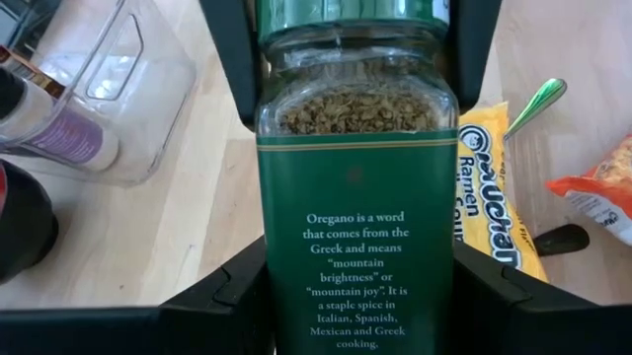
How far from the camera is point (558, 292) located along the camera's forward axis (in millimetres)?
62

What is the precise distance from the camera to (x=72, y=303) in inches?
10.49

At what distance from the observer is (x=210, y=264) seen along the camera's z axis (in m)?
0.255

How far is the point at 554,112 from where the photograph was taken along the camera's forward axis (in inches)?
9.67

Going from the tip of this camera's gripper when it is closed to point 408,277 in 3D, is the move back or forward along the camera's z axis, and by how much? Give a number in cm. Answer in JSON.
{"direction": "back", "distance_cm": 4.2}

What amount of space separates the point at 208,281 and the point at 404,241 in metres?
0.042

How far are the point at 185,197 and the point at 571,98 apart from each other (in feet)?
1.078

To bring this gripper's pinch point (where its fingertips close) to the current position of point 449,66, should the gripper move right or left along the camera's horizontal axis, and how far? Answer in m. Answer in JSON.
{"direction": "right", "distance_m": 0.020}

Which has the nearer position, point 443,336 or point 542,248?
point 443,336

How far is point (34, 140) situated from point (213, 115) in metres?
0.139

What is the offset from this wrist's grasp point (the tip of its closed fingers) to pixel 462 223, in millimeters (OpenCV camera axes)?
(72, 5, 72)

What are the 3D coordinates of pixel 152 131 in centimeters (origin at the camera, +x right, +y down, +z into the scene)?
(-15.0, -4.4, 28.7)

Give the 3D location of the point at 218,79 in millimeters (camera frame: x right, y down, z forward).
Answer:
(-103, -105, 330)

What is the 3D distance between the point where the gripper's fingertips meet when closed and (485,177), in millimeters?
124

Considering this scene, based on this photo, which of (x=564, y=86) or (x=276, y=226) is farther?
(x=564, y=86)

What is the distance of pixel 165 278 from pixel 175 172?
9.6 centimetres

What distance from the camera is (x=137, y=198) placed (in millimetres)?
294

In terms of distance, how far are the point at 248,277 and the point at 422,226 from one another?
0.039 metres

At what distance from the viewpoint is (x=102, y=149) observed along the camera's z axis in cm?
29.2

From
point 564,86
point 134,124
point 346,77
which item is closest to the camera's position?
point 346,77

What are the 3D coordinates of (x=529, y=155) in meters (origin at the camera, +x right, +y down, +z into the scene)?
(0.158, -0.019, 0.238)

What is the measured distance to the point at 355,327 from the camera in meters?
0.070

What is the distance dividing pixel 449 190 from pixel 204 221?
0.241 m

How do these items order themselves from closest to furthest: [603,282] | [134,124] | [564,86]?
[603,282] → [564,86] → [134,124]

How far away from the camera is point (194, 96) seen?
0.331 metres

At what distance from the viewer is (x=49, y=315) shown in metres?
0.035

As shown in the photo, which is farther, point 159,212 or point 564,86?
point 159,212
